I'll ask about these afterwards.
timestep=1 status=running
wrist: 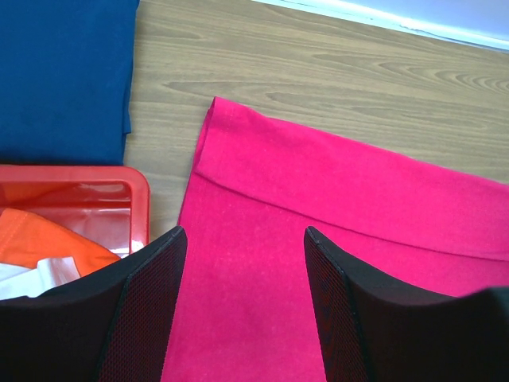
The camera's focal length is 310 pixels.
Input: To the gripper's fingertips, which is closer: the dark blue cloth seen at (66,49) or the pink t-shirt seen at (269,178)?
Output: the pink t-shirt
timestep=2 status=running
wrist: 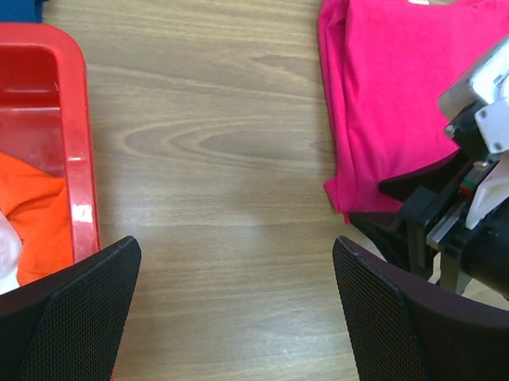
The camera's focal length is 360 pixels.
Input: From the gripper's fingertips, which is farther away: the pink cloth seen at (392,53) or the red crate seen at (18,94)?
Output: the pink cloth
